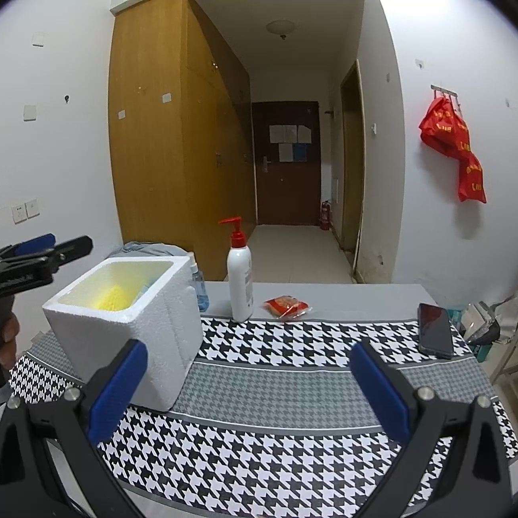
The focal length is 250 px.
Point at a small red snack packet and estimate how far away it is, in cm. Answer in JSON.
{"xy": [286, 308], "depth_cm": 47.2}
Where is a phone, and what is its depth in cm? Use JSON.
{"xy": [434, 335], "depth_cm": 35.3}
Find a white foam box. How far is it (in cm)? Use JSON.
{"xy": [164, 319], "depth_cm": 28.4}
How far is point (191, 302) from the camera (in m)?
0.373
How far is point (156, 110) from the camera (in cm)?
121.0
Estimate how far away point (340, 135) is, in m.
2.524
